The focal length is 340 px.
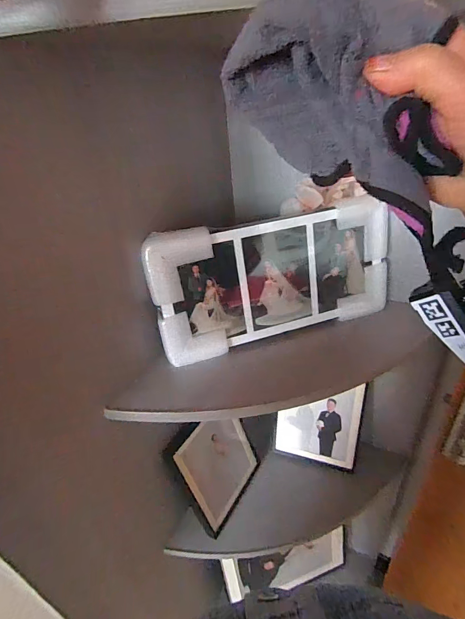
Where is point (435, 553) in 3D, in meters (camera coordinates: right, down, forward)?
(0.497, 0.599, 0.843)

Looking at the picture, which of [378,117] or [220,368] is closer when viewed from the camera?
[378,117]

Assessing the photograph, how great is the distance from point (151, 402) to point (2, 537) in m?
0.250

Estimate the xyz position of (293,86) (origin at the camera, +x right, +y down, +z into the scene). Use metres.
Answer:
(0.035, -0.127, 0.195)

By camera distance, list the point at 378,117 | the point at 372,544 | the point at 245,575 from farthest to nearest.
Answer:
the point at 372,544
the point at 245,575
the point at 378,117

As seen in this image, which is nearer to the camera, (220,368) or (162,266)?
(162,266)

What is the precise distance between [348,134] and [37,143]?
0.346m

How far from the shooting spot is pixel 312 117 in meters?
0.202

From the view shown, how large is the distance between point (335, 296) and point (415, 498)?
644 millimetres

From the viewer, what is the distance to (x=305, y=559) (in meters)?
1.073

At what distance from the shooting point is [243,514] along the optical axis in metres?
0.791

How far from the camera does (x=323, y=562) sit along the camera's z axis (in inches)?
43.48

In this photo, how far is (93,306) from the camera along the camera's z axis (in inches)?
19.62

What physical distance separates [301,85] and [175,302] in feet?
1.202

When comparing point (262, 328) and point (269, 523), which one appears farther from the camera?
point (269, 523)

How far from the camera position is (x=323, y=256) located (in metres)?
0.571

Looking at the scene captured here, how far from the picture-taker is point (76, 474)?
1.699 ft

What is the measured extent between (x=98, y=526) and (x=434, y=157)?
2.145ft

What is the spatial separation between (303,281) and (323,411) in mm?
392

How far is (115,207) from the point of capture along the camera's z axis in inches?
19.07

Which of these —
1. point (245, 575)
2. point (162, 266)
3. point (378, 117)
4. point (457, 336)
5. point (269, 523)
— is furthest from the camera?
point (245, 575)

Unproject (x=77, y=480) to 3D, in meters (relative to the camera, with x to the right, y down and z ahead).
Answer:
(-0.234, 0.258, 0.518)

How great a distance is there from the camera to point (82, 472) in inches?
20.77
